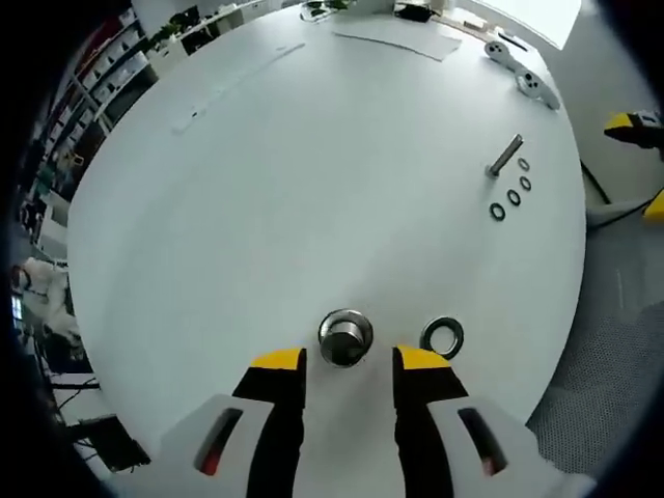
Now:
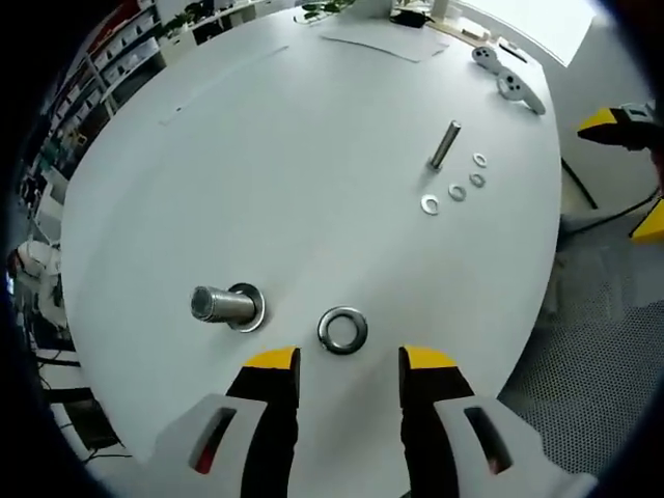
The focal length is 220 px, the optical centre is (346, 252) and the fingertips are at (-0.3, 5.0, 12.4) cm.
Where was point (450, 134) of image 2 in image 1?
[513, 146]
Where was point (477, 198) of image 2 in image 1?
[527, 201]
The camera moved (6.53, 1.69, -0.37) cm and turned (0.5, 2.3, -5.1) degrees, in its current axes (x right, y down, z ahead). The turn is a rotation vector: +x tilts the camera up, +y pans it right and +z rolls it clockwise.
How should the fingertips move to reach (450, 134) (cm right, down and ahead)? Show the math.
In image 1: (513, 146)
Lens distortion: too large to triangulate
Depth ≈ 14.7 cm
Right of the camera ≈ 8.6 cm
Down from the camera ≈ -9.7 cm
Offset = (right, down, depth) − fingertips = (8.6, -9.7, 14.7) − (-0.3, 5.0, 12.4) = (8.9, -14.7, 2.3) cm
Between the fingers? no
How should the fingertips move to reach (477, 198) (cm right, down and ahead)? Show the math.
In image 1: (527, 201)
Lens distortion: too large to triangulate
Depth ≈ 18.7 cm
Right of the camera ≈ 13.1 cm
Down from the camera ≈ -5.4 cm
Offset = (right, down, depth) − fingertips = (13.1, -5.4, 18.7) − (-0.3, 5.0, 12.4) = (13.4, -10.4, 6.3) cm
Between the fingers? no
